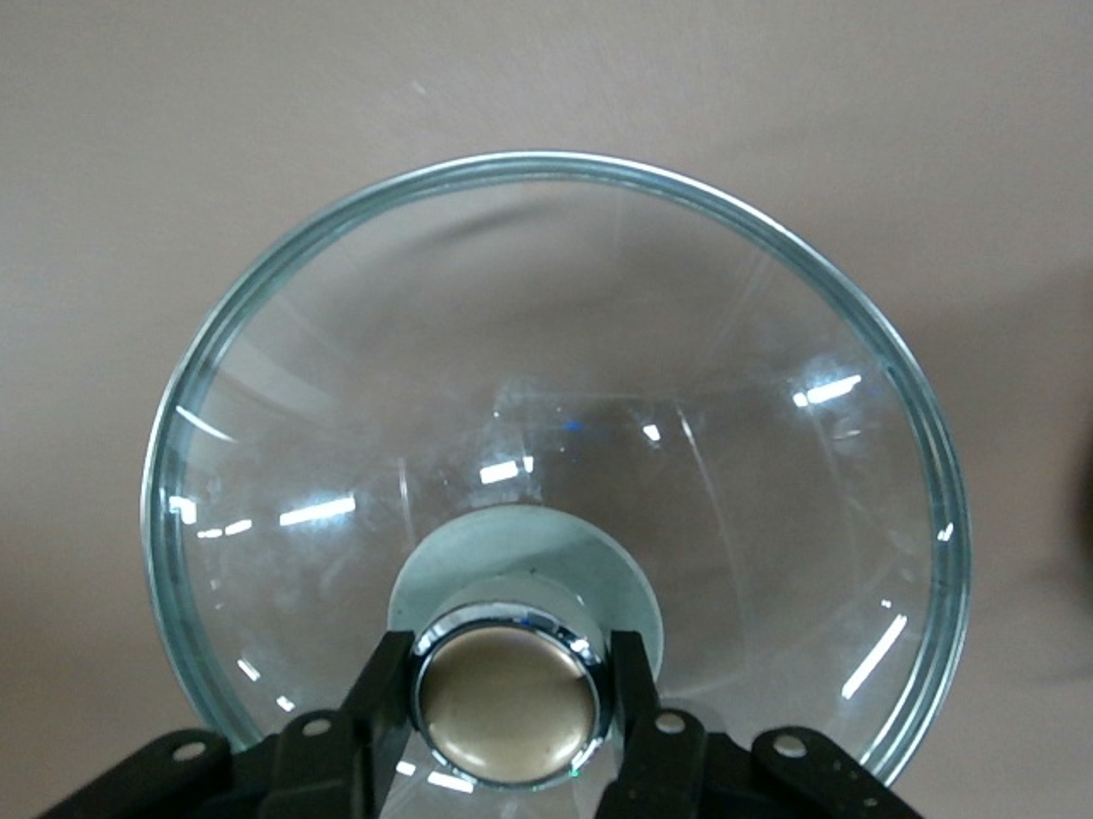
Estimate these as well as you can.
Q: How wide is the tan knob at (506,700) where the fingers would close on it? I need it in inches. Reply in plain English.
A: The tan knob at (506,700) measures 1.5 inches across.
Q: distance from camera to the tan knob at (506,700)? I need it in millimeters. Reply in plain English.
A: The tan knob at (506,700) sits 139 millimeters from the camera.
